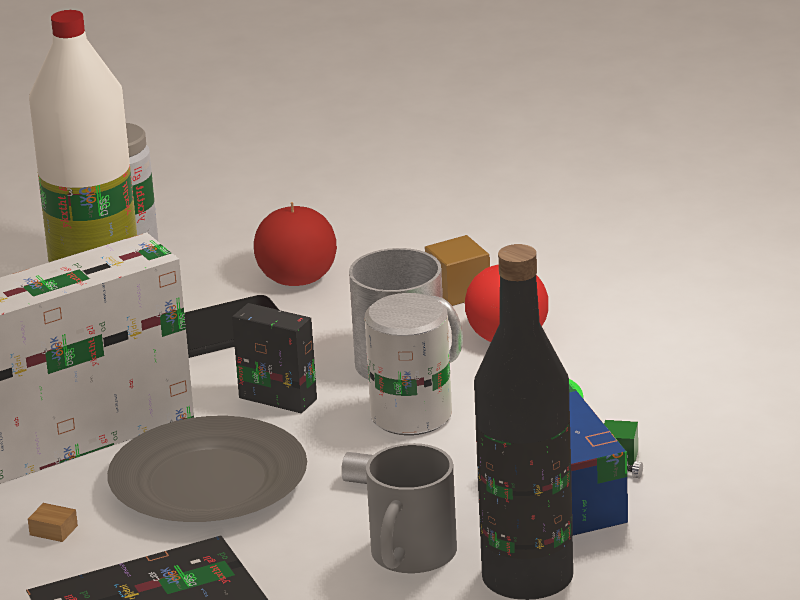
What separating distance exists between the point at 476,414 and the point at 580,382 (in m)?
0.369

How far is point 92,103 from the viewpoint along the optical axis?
2.718m

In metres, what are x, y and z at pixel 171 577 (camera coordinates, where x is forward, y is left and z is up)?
(2.417, 0.189, -0.229)

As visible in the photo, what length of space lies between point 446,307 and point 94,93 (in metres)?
0.386

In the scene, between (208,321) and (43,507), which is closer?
(43,507)

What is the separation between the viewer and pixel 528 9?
346.5cm

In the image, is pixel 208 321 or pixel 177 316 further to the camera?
pixel 208 321

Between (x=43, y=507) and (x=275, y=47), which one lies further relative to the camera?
(x=275, y=47)

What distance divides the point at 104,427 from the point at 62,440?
4.2 centimetres

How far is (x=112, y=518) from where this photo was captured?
2.530 metres

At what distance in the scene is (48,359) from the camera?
2.562 meters

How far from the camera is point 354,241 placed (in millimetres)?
2964

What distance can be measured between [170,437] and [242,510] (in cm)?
14.7

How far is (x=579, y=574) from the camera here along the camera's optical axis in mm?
2421

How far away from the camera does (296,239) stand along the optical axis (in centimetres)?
283.9

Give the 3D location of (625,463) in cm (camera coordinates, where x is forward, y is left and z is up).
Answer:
(245.6, -18.9, -13.7)

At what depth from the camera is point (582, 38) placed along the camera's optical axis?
133.18 inches
